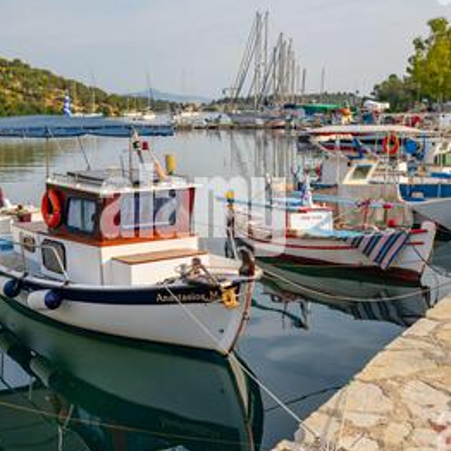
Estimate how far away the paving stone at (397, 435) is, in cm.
669.1
